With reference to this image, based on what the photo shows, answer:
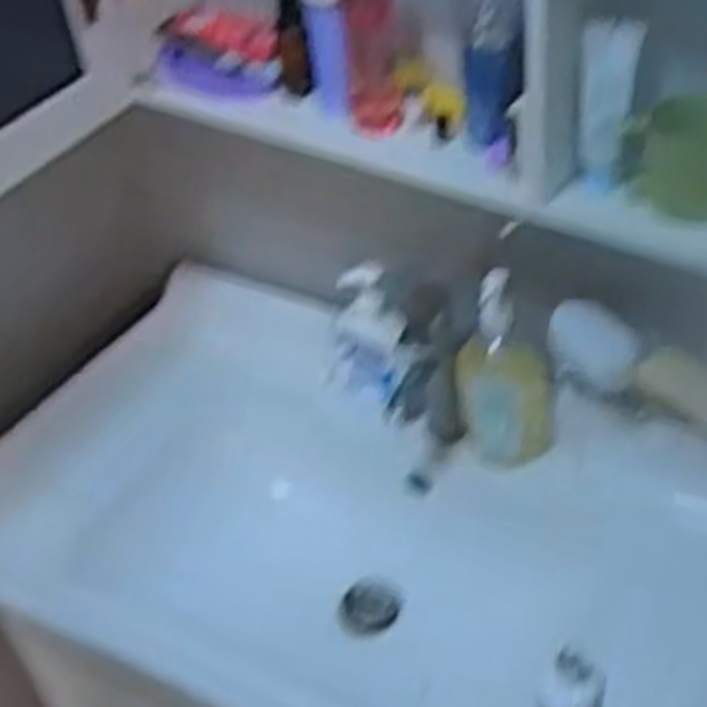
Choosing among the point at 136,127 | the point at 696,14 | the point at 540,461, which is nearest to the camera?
the point at 696,14

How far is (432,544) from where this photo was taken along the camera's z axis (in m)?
1.367

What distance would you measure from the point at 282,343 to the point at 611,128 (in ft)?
1.791

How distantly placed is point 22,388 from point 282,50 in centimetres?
67.0

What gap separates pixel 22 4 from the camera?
1.144 m

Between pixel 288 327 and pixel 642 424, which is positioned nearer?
pixel 642 424

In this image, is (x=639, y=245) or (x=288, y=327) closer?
(x=639, y=245)

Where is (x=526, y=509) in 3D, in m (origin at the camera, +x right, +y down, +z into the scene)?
(0.196, 0.176, 1.332)

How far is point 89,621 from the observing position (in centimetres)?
140.6

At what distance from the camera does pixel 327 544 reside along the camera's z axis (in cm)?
138.7

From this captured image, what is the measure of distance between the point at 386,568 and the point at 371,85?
0.547m

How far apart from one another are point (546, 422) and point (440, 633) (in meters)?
0.279

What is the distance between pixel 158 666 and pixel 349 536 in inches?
10.65

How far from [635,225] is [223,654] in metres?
0.701

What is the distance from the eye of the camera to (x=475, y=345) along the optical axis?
1272 millimetres

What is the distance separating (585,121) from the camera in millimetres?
1013

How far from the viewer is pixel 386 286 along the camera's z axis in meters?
1.341

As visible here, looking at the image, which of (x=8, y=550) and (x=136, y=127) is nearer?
(x=8, y=550)

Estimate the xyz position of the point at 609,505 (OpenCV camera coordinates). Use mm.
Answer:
(282, 167, 1288)

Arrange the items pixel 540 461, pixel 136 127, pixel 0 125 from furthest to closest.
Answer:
pixel 136 127, pixel 540 461, pixel 0 125

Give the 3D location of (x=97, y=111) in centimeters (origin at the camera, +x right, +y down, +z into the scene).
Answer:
(-25.5, -24.1, 126.6)

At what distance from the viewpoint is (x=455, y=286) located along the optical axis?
4.259ft

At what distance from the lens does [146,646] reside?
1.402 m
